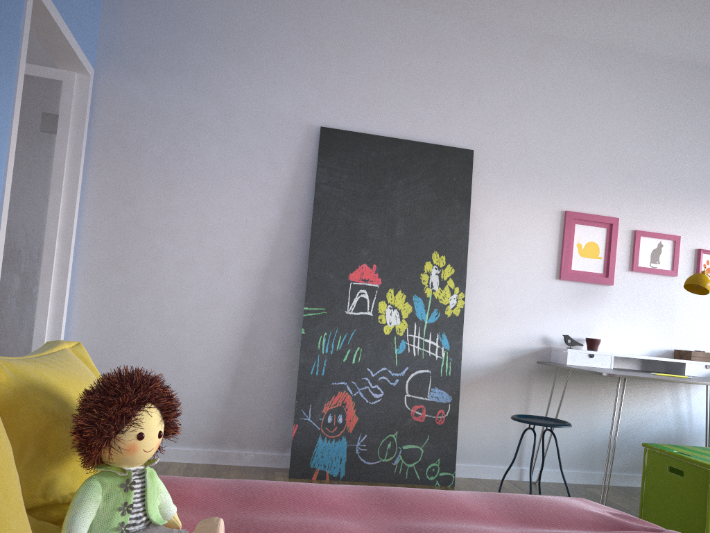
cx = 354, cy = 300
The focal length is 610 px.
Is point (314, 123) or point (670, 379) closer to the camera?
point (670, 379)

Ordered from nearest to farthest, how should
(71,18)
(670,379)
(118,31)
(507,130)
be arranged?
1. (71,18)
2. (670,379)
3. (118,31)
4. (507,130)

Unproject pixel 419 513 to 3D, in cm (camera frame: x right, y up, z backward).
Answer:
(15, -49, -143)

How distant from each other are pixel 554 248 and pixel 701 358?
3.80 feet

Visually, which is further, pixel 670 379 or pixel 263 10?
pixel 263 10

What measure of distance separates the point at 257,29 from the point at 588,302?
2.64 metres

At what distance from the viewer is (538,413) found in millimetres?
3874

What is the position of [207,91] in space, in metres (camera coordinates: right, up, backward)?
(-0.85, 1.20, -3.54)

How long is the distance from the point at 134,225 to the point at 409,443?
6.50 feet

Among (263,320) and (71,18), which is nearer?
(71,18)

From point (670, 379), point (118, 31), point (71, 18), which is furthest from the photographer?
point (118, 31)

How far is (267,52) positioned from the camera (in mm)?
3602

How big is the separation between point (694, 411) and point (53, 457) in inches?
163

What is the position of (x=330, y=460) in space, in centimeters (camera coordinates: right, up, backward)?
(-14, -89, -341)

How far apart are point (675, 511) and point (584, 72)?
269 cm

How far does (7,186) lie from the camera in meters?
2.36

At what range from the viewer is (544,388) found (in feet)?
12.7

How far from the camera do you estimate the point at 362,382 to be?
350 centimetres

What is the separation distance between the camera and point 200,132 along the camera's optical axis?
11.6 feet

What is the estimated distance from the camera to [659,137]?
13.3ft

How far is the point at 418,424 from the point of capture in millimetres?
3529

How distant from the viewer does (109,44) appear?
11.3ft

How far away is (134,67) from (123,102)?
207mm
